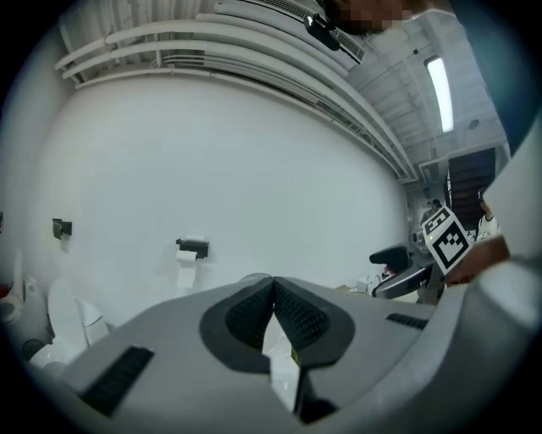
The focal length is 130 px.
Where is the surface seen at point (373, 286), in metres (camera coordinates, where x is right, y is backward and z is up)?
(1.039, -0.984, -0.720)

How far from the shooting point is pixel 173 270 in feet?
1.965

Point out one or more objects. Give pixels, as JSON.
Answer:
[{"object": "ceiling light", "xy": [440, 80]}]

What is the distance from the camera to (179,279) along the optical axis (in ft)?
1.877

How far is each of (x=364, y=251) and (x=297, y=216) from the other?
3.495ft

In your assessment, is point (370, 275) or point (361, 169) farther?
point (361, 169)

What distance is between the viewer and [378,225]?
4.963 ft

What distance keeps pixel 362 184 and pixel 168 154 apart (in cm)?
197.1

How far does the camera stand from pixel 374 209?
1506 mm

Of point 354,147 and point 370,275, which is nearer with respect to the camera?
point 370,275

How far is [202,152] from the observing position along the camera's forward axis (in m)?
0.722

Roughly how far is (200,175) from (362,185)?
5.848 feet

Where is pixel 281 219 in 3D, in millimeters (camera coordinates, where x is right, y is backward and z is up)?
(76, -902, -24)

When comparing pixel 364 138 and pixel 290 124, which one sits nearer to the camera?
pixel 290 124

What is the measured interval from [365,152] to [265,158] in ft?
5.860

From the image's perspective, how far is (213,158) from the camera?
750 mm

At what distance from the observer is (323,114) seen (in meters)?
1.106

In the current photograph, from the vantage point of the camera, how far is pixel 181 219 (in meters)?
0.650
